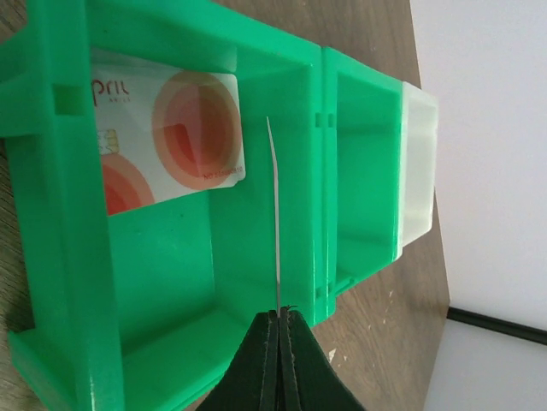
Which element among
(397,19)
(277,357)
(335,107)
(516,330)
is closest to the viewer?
(277,357)

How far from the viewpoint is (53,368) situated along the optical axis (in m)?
0.117

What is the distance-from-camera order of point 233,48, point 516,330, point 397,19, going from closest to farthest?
point 233,48 < point 397,19 < point 516,330

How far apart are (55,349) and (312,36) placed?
286 millimetres

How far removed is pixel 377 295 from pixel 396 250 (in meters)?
0.233

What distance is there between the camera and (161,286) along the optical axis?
18.9 cm

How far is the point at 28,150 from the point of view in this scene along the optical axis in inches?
4.56

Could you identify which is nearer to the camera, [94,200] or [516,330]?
[94,200]

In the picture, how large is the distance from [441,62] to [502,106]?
0.119 m

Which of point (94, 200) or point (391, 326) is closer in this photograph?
point (94, 200)

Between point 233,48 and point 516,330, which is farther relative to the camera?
point 516,330

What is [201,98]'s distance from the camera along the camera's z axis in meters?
0.155

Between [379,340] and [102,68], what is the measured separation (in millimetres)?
518

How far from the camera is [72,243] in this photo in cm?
8.2

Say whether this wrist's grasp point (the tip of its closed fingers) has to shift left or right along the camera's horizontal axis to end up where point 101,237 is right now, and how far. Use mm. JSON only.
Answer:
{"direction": "left", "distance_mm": 47}

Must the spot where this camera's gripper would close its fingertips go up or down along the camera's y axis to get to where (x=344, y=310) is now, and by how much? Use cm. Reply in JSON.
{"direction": "down", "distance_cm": 8.7}

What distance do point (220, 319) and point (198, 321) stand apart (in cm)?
1.4

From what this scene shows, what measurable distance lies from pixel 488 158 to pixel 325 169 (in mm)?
567

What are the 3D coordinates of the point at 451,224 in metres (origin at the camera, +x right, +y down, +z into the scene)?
(0.403, 0.037, 0.766)

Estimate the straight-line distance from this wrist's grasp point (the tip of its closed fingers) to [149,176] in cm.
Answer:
8.4

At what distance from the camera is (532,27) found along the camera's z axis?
1.436 ft

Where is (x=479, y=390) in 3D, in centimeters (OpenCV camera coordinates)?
(51.9, 46.5, 85.0)

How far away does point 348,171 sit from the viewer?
0.282 m

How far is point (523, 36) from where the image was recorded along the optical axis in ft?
1.472

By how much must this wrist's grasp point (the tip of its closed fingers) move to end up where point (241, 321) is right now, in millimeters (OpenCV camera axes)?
(-23, 36, 115)

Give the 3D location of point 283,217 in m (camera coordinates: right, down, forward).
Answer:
(0.003, 0.004, 0.178)

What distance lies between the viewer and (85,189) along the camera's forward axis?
8.3cm
